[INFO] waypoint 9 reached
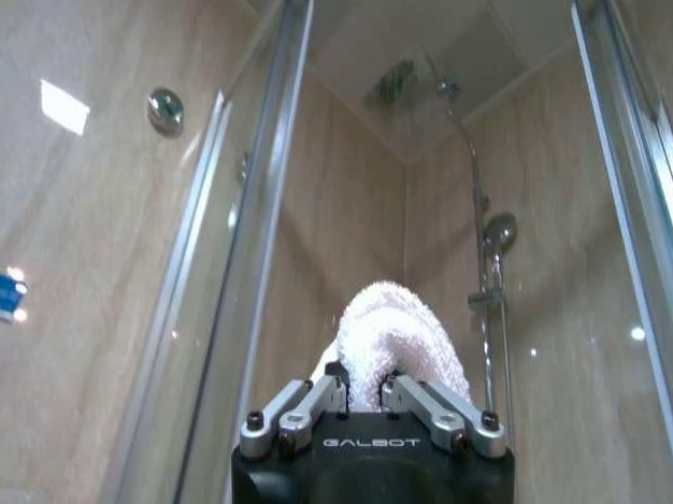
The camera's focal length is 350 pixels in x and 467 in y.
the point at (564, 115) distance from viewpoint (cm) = 99.1
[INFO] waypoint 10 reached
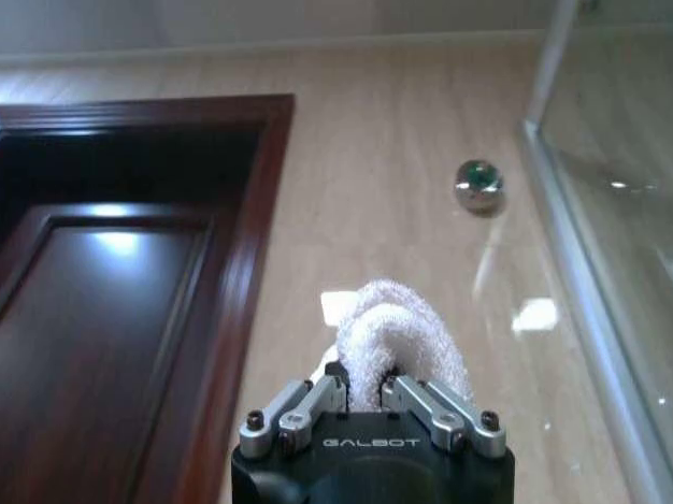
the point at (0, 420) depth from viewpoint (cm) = 62.5
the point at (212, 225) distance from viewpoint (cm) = 84.1
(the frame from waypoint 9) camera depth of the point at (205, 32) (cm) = 114.3
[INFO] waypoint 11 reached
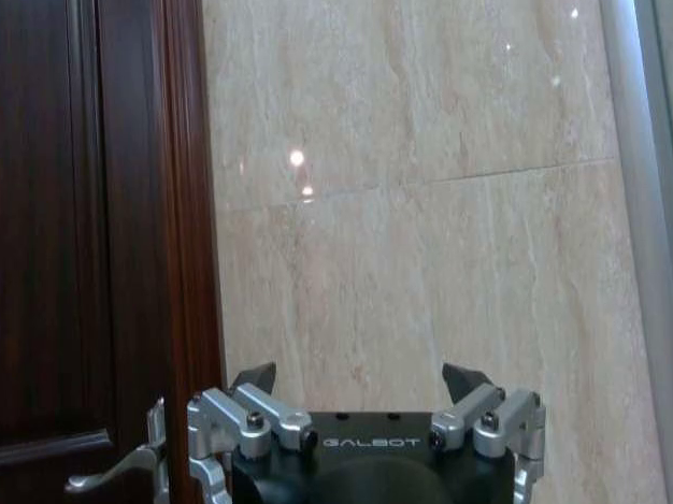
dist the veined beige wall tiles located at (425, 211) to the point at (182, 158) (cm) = 28.2
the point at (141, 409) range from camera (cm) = 48.1
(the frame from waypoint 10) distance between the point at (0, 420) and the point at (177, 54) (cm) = 82.6
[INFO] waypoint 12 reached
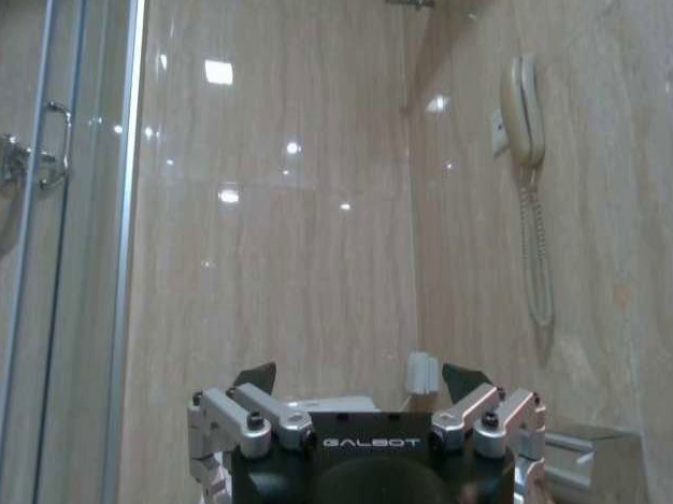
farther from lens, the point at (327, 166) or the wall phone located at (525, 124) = point at (327, 166)
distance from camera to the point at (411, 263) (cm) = 142.2
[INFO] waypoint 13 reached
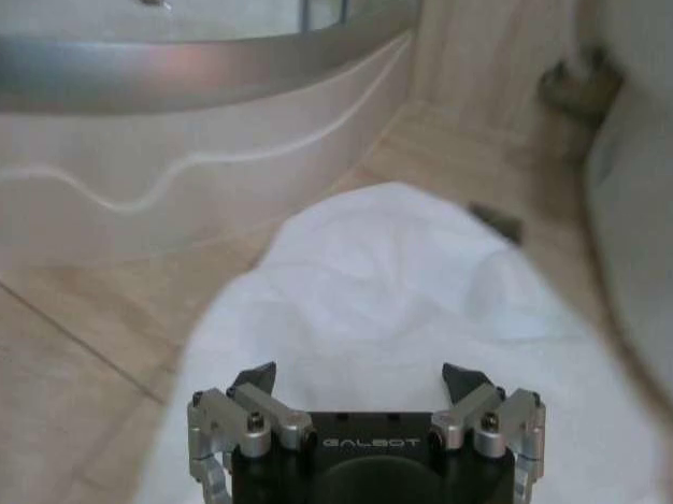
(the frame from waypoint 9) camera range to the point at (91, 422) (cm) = 70.9
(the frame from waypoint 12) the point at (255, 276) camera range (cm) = 127.6
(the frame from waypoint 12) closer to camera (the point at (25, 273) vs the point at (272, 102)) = point at (25, 273)
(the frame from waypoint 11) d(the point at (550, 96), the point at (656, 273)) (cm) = 19.4
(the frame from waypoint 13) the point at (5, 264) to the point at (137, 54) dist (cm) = 25.2
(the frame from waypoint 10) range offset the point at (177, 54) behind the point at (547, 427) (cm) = 63.5
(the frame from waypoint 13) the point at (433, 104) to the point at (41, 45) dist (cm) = 74.9
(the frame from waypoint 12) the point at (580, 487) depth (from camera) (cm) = 57.0
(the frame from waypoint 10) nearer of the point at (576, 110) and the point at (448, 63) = point at (576, 110)
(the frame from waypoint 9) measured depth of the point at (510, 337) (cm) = 93.2
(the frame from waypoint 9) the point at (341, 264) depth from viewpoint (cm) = 120.1
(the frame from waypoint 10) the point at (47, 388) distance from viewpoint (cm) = 65.1
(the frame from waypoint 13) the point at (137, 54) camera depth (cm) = 35.1
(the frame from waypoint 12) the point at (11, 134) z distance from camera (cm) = 114.7
